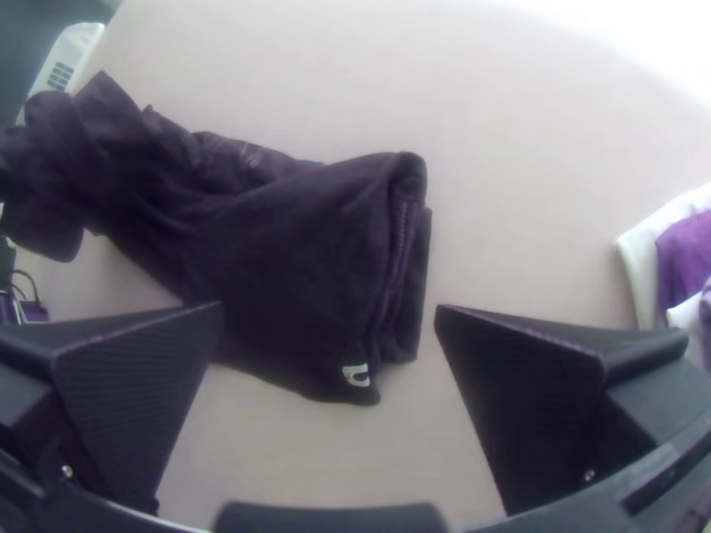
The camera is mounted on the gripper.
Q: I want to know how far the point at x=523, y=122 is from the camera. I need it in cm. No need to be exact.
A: It's about 22 cm away.
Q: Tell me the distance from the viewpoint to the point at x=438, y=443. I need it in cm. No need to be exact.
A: Depth: 24 cm.
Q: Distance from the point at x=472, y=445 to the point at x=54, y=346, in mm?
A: It comes to 268 mm.
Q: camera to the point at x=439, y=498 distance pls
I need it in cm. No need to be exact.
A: Its depth is about 23 cm.
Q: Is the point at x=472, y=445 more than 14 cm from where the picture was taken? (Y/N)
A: Y
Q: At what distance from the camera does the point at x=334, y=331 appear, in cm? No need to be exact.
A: I'd say 21 cm.
